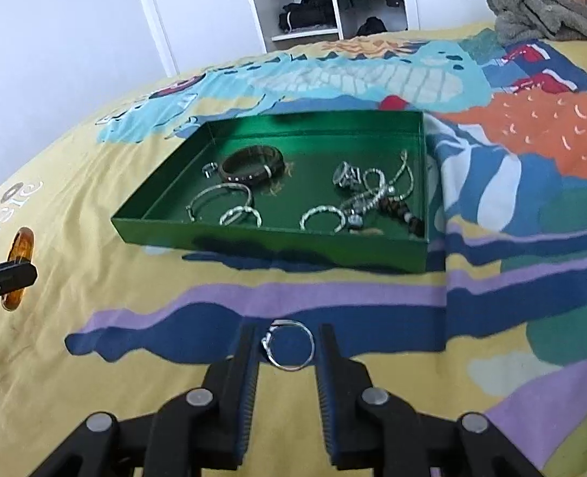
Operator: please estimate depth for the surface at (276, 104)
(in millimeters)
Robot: Approximately 521 millimeters.
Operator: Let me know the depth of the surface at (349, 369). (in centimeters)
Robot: The depth is 8.9 centimeters.
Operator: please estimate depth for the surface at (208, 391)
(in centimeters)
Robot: Depth: 7.4 centimeters.
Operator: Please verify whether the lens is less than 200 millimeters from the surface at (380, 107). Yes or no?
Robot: No
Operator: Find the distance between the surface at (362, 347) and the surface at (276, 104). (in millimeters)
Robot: Just about 442 millimeters.
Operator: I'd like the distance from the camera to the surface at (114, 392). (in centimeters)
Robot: It's about 20.1 centimeters away.
